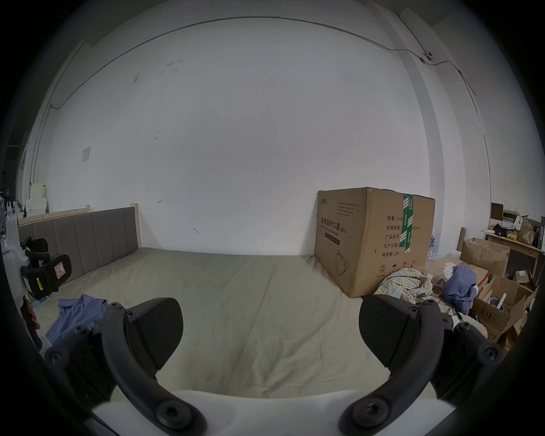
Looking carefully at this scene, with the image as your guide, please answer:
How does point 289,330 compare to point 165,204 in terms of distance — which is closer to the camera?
point 289,330

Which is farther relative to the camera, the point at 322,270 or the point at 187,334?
the point at 322,270

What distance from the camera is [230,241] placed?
3.902 feet

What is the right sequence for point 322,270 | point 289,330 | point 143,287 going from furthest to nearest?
point 322,270, point 143,287, point 289,330

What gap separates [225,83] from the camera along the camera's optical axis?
40.06 inches

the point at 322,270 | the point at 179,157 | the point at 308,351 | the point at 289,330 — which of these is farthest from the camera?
the point at 179,157

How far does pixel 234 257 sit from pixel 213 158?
745 mm

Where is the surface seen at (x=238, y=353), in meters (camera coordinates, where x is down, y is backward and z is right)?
(0.382, -0.345, -0.098)

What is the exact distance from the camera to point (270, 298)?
2.124ft

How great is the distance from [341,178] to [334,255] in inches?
24.95

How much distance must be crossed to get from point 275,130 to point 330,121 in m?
0.467

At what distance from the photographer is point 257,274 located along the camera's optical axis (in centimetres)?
86.7

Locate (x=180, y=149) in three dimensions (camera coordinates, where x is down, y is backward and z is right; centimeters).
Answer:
(-54.5, -107.3, -72.6)

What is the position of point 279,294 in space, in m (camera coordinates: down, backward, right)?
(0.344, -0.676, 0.030)

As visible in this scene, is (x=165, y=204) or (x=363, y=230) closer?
(x=363, y=230)

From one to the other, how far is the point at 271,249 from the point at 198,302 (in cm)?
72.8

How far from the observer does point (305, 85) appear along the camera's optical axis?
1055 millimetres

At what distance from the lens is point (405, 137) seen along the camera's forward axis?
113.0 centimetres

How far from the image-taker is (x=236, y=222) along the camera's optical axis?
1176mm

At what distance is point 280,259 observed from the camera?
3.647 ft

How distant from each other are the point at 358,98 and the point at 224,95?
46.98 inches

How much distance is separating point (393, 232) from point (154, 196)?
64.16 inches

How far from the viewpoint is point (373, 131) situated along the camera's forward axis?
1123mm
